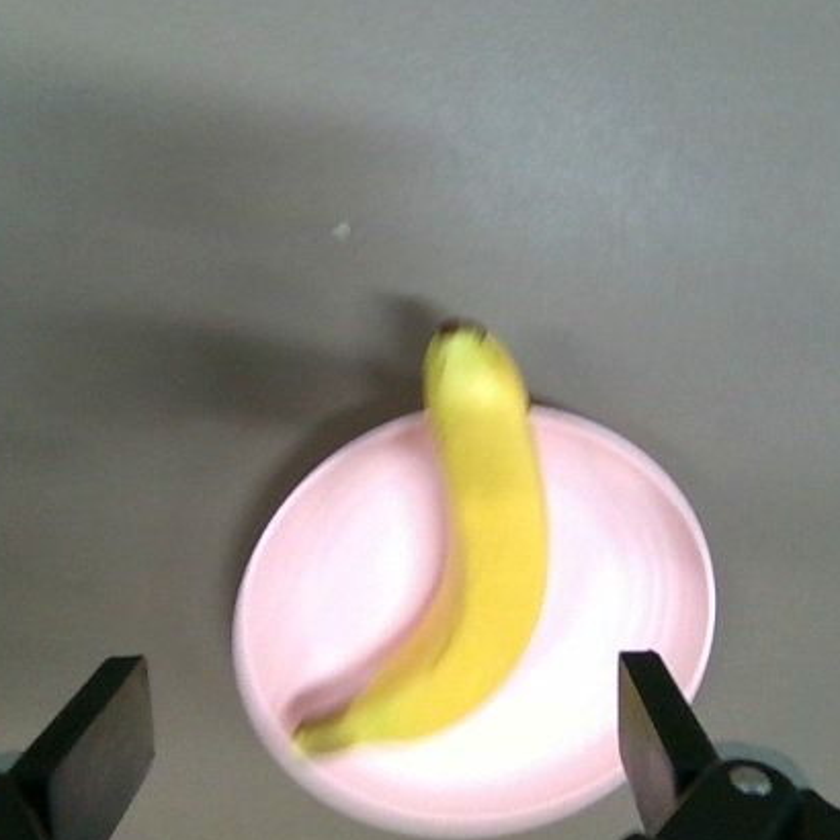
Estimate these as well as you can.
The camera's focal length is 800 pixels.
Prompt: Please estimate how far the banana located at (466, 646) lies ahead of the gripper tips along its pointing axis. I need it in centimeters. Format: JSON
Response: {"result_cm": 12.5}

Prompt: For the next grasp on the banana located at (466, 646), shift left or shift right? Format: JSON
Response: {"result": "right"}

